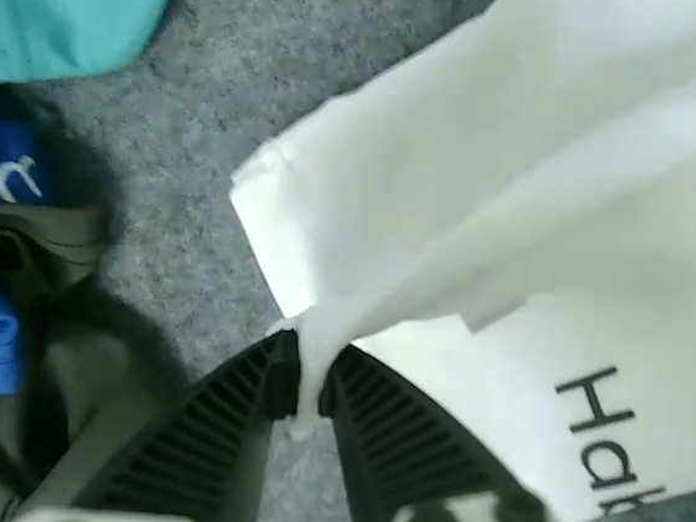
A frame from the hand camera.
Input: Of the spot at (298, 17) and the spot at (340, 361), which one is farther from the camera?
Output: The spot at (298, 17)
Input: I need the actual distance from the spot at (201, 375) to the spot at (85, 311), not the on-screen one.
Output: 4.8cm
Input: Which is the closer of the two, the spot at (201, 375) or the spot at (327, 358)?
Output: The spot at (327, 358)
